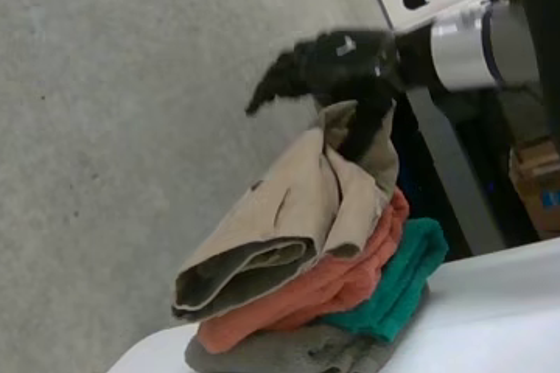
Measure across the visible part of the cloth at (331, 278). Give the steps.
Physical size ≈ 21.4 cm
Opposite edges: (222, 352), (401, 231)
Size in pixels = √((401 - 222)² + (352 - 231)²) = 216 px
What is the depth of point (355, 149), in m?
0.560
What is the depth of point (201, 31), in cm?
135.1
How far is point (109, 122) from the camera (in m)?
1.012
